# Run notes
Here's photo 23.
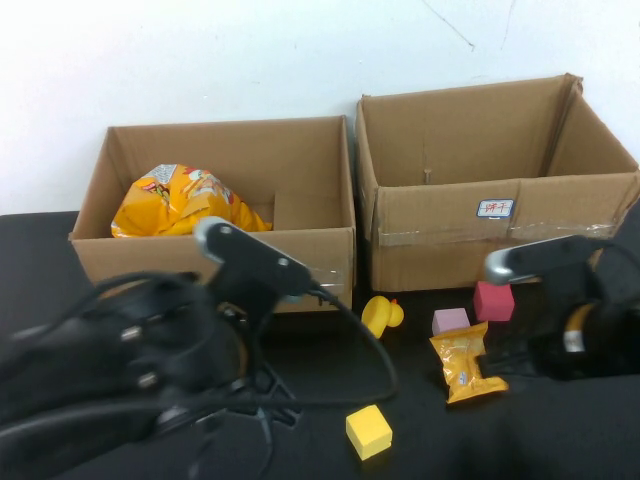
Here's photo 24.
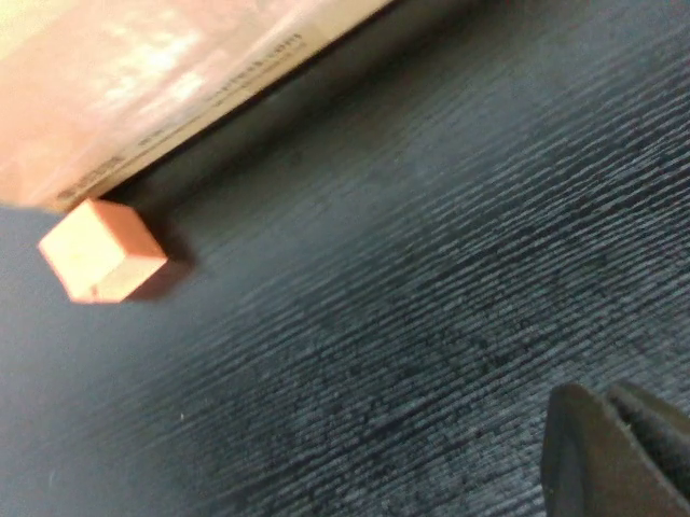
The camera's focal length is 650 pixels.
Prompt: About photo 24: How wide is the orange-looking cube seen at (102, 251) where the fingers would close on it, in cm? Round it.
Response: 5 cm

